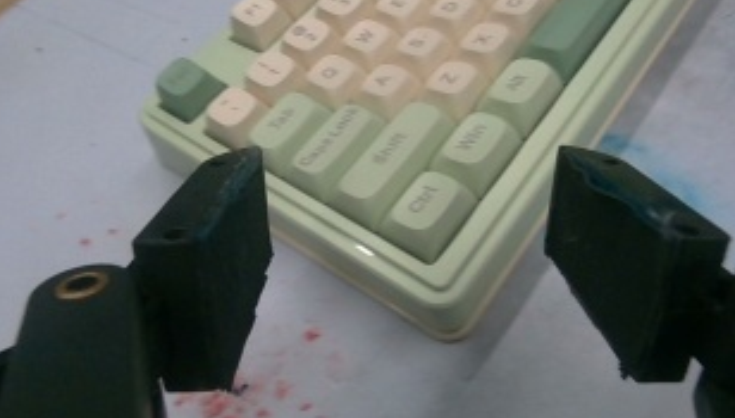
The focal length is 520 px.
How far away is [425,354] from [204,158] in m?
0.10

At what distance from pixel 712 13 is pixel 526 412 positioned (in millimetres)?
155

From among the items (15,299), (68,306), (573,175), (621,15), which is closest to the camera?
(68,306)

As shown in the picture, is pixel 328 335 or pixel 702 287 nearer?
pixel 702 287

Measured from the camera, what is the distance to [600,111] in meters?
0.15

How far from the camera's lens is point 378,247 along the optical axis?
13.8 centimetres

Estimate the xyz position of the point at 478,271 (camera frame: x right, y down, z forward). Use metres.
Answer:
(0.028, 0.016, 0.131)

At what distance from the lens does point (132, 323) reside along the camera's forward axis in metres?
0.07

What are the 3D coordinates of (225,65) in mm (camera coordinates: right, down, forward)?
(-52, -53, 194)

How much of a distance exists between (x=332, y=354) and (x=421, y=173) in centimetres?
5.8

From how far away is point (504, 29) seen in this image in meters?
0.16

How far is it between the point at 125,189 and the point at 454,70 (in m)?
0.14

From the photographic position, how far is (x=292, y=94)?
16.9 cm

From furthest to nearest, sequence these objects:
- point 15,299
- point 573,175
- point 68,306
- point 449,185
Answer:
point 15,299
point 449,185
point 573,175
point 68,306

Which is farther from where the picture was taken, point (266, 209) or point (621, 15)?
point (621, 15)

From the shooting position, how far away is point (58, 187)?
0.755ft

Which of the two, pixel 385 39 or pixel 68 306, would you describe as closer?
pixel 68 306

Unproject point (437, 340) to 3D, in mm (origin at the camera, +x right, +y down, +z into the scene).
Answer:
(20, 36, 143)

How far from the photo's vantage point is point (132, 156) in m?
0.23

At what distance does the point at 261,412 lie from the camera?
14.6 cm

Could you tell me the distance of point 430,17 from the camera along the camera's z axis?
17.5 centimetres

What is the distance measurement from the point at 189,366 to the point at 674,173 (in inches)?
5.59

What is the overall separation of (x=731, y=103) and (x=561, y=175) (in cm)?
9.9
